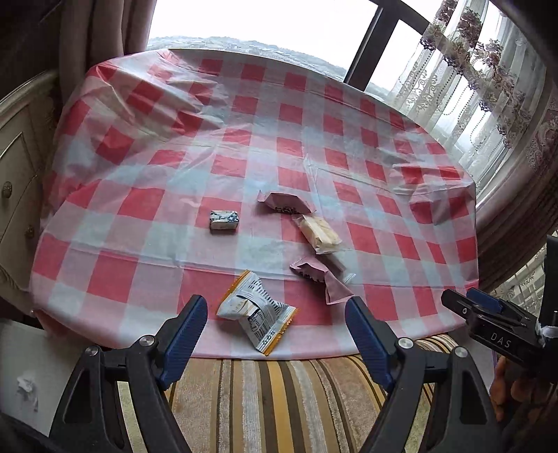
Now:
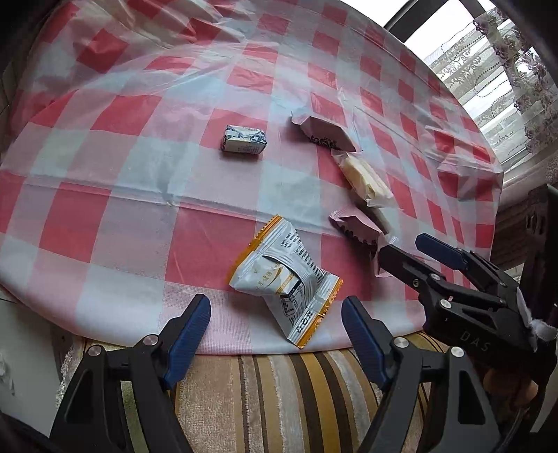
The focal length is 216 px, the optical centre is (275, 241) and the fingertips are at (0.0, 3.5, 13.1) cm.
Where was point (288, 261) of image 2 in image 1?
[251, 296]
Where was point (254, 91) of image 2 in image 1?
[231, 177]
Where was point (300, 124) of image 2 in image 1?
[264, 201]
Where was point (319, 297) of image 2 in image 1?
[279, 321]
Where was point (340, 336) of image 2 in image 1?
[301, 349]
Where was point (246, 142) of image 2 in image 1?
[225, 222]
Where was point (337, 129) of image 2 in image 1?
[294, 198]
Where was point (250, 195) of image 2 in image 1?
[230, 258]
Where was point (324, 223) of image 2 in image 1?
[286, 271]
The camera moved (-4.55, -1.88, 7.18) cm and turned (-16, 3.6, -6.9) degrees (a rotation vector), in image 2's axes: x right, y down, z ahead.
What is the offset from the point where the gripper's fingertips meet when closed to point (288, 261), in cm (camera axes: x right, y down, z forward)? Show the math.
Same point in image 1: (251, 296)
Lens distortion: small
With the camera's turn undone = (251, 296) rotated by (16, -3.6, 6.9) degrees = (235, 231)
Shift in x = 235 - 288 = -53 px
Pixels from centre = 235 - 275 = -40 px
Depth = (focal length × move right - pixels from centre × move ahead) / shift = (216 × (-4.55) - (-40) × 7.18) / (-53) = (-982.8 - (-287.2)) / (-53) = -695.6 / (-53) = 13.1 cm
Right of the camera = (x - centre x) × depth / focal length = (288 - 275) × 13.1 / 216 = 0.8 cm
Down from the camera = (y - centre y) × depth / focal length = (261 - 241) × 13.1 / 216 = 1.2 cm
Offset = (right, down, depth) - fingertips = (0.8, 1.2, 13.1) - (0.0, 3.5, 13.1) = (0.8, -2.3, 0.0) cm
Would the fingertips close on that exact spot? no
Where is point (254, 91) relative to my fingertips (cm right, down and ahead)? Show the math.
Same point in image 1: (231, 177)
Lens distortion: large, but it has little effect on this depth
With the camera's turn undone = (231, 177) rotated by (16, -3.6, 6.9) degrees = (223, 95)
Shift in x = 223 - 254 = -31 px
Pixels from centre = 223 - 275 = -52 px
Depth = (focal length × move right - pixels from centre × move ahead) / shift = (216 × (-4.55) - (-52) × 7.18) / (-31) = (-982.8 - (-373.36)) / (-31) = -609.44 / (-31) = 19.7 cm
Right of the camera ≈ -2.3 cm
Down from the camera ≈ -16.7 cm
Offset = (right, down, depth) - fingertips = (-2.3, -16.7, 19.7) - (0.0, 3.5, 13.1) = (-2.3, -20.2, 6.6) cm
Would the fingertips close on that exact spot? no
